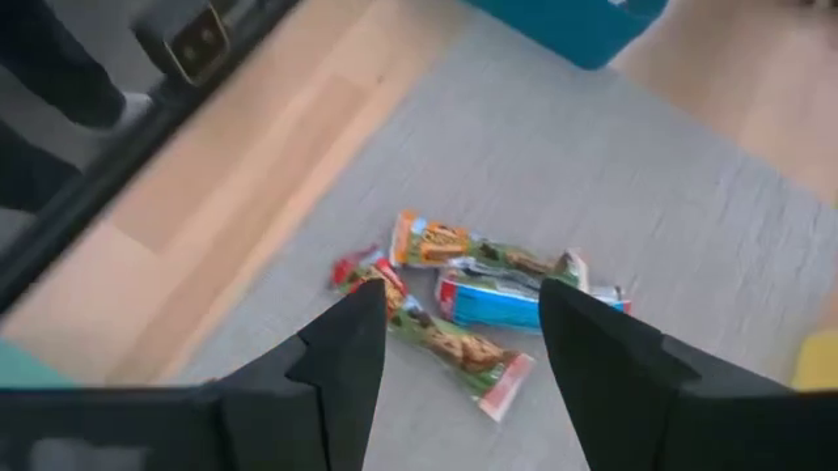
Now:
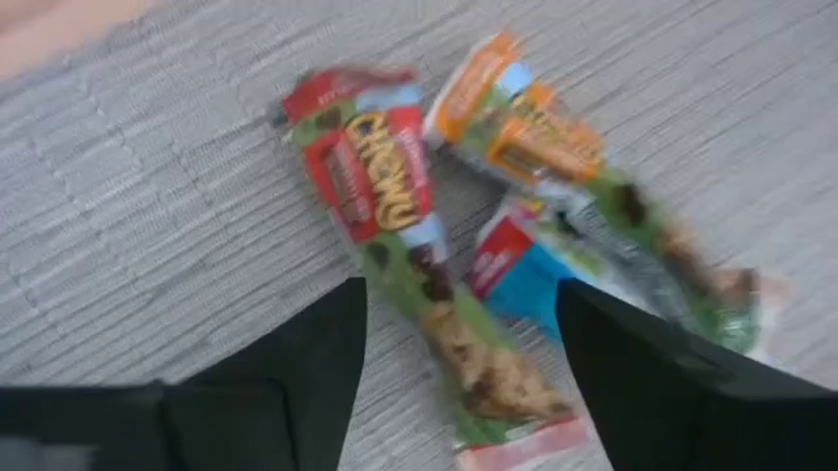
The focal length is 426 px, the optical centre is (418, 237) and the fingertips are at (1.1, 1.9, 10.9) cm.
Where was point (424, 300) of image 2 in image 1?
[422, 329]
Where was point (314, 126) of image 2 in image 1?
[347, 282]
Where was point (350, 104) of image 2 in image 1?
[358, 267]
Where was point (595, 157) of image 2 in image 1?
[466, 240]
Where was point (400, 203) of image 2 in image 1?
[395, 295]
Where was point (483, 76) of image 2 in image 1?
[405, 229]
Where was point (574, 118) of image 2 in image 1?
[452, 229]
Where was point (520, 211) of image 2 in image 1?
[448, 276]
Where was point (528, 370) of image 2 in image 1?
[480, 340]
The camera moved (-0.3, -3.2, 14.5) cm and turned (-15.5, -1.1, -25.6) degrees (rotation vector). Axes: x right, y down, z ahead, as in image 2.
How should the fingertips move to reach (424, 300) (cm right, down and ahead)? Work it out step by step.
In image 1: (422, 329)
Lens distortion: small
With the camera's turn undone = (422, 329) rotated by (15.5, 1.1, 25.6) degrees = (416, 211)
Parallax in y = 211 - 300 = -89 px
Pixels from centre = 211 - 237 = -26 px
Depth = (focal length * move down - pixels from centre * move ahead) / parallax = (426 * (-3.2) - (-26) * 14.5) / (-89) = (-1363.2 - (-377)) / (-89) = -986.2 / (-89) = 11.1 cm
Right of the camera = (x - centre x) * depth / focal length = (424 - 418) * 11.1 / 426 = 0.2 cm
Down from the camera = (y - centre y) * depth / focal length = (300 - 237) * 11.1 / 426 = 1.6 cm
Offset = (right, down, depth) - fingertips = (0.2, 1.6, 11.1) - (1.1, 1.9, 10.9) = (-0.9, -0.3, 0.2) cm
Between the fingers? yes
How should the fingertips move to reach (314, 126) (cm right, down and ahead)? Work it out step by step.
In image 1: (347, 282)
Lens distortion: small
With the camera's turn undone = (347, 282) rotated by (15.5, 1.1, 25.6) degrees = (367, 136)
Parallax in x = 367 - 314 = 53 px
Pixels from centre = 367 - 418 = -51 px
Depth = (focal length * move right - pixels from centre * move ahead) / parallax = (426 * (-0.3) - (-51) * 14.5) / 53 = (-127.8 - (-739.5)) / 53 = 611.7 / 53 = 11.5 cm
Right of the camera = (x - centre x) * depth / focal length = (314 - 418) * 11.5 / 426 = -2.8 cm
Down from the camera = (y - centre y) * depth / focal length = (126 - 237) * 11.5 / 426 = -3.0 cm
Offset = (right, down, depth) - fingertips = (-2.8, -3.0, 11.5) - (1.1, 1.9, 10.9) = (-3.9, -4.9, 0.6) cm
Between the fingers? no
